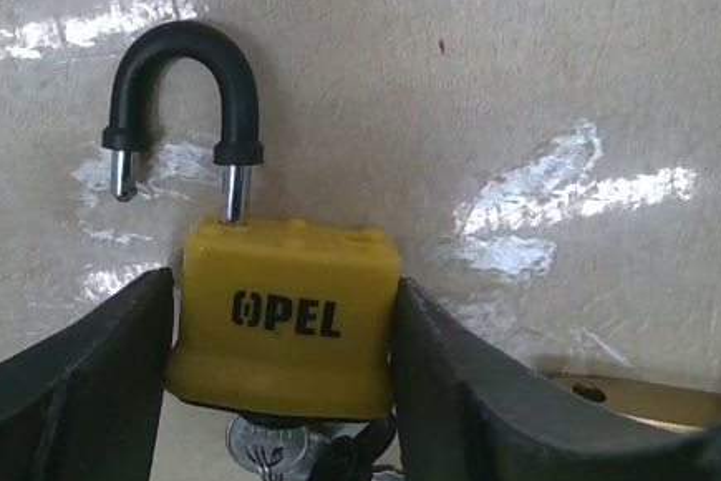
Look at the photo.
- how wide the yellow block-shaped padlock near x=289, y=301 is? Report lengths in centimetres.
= 4.3
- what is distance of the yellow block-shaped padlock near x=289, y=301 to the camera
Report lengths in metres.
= 0.130
